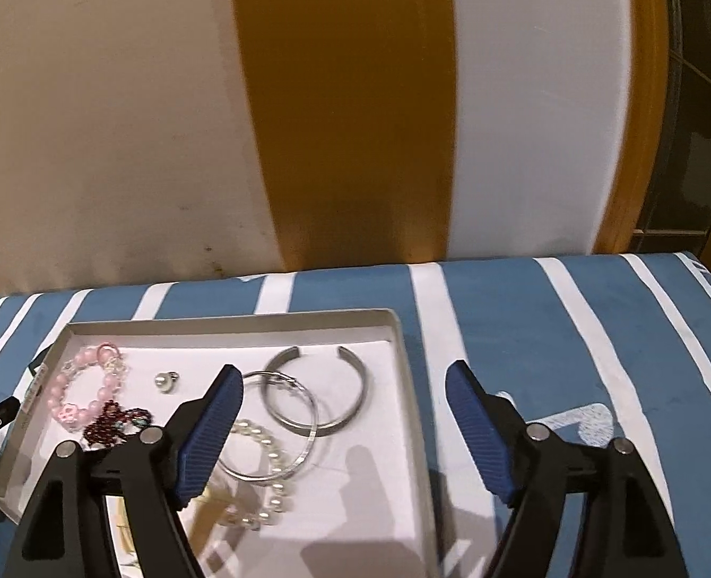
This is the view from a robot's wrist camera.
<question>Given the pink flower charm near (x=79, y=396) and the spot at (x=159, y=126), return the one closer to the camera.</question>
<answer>pink flower charm near (x=79, y=396)</answer>
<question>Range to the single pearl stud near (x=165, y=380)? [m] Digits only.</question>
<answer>0.198</answer>
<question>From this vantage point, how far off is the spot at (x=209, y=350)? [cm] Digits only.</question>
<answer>22.7</answer>
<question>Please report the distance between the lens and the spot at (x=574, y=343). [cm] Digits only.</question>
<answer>21.0</answer>
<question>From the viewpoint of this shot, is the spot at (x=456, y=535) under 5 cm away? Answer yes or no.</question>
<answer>no</answer>
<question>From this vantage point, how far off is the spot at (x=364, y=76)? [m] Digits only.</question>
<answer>0.205</answer>
